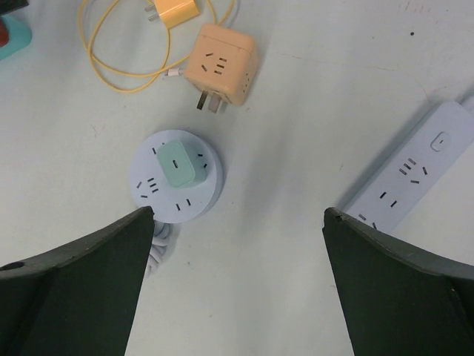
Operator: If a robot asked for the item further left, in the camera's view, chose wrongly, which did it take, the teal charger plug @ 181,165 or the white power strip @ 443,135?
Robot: the white power strip
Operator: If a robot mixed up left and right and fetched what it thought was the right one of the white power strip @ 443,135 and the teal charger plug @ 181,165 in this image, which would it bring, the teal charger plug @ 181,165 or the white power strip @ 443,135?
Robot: the teal charger plug
